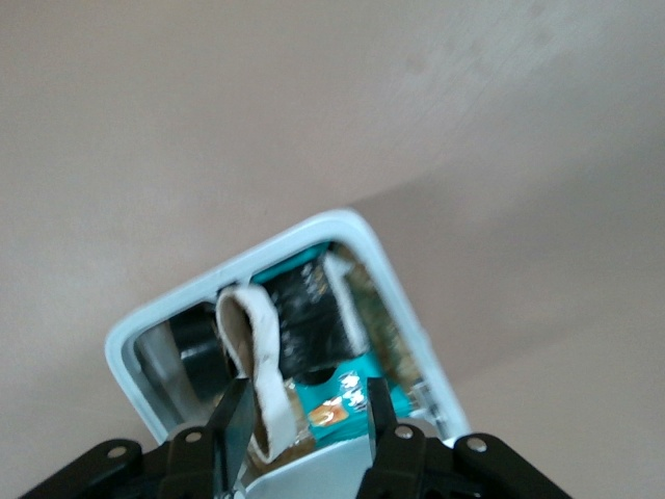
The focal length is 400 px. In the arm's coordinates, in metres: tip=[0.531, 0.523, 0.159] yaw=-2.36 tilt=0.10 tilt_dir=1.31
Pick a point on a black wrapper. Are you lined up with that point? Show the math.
Black wrapper: at (311, 312)
Spot straight below the gripper: (317, 363)
Error right in the picture: about -0.003 m
Error up in the picture: about 0.025 m
Picture right, in the arm's axes = (cos(yaw), sin(yaw)) = (cos(-2.36), sin(-2.36)) = (-0.710, -0.704)
Picture up, in the arm's axes = (-sin(yaw), cos(yaw)) = (0.704, -0.710)
Move = error right * picture right + error up * picture up = -0.003 * (-0.710, -0.704) + 0.025 * (0.704, -0.710) = (0.020, -0.016) m
Target = tip + move = (0.531, 0.523) + (0.020, -0.016) = (0.551, 0.507) m
Length of the move = sqrt(0.020^2 + (-0.016)^2) = 0.026 m
Lined up (within 0.02 m)? 0.026 >= 0.02, so no
